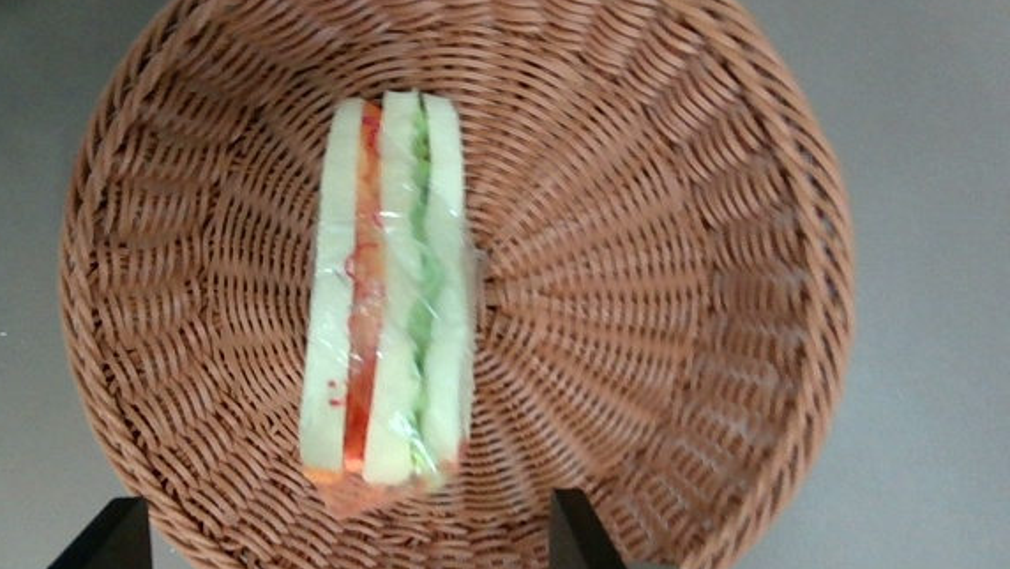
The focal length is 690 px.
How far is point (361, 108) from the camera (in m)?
0.261
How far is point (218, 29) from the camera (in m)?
0.248
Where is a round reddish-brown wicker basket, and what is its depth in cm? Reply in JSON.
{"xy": [145, 209], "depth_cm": 27.4}
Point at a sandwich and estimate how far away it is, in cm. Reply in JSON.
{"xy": [389, 308], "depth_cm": 20.8}
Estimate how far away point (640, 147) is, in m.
0.276
